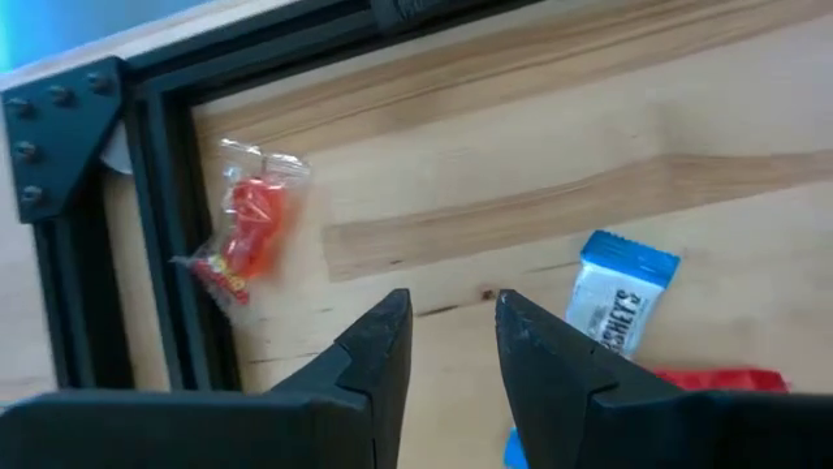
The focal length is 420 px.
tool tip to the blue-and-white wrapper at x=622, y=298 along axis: 4.2 centimetres.
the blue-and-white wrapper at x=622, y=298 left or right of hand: Right.
